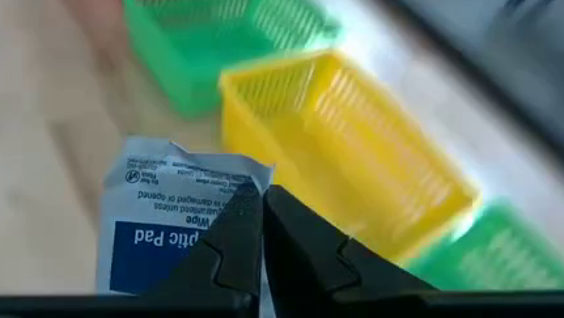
The z-distance from the camera to the surface at (176, 213) is 10 centimeters.
The distance between the lens and the surface at (72, 33) is 32 centimeters.
The range offset of the surface at (470, 270) beyond the surface at (47, 161) is 5 centimeters.
Looking through the camera, the surface at (300, 155) is about 33 centimeters away.
The surface at (493, 217) lies at roughly 29 centimeters from the camera.
The distance between the camera and the surface at (391, 106) comes out to 31 centimeters.
Going straight from the surface at (493, 217) to the surface at (176, 213) covers 24 centimeters.
The direct distance between the surface at (47, 161) and the surface at (470, 270) works out to 29 centimeters.
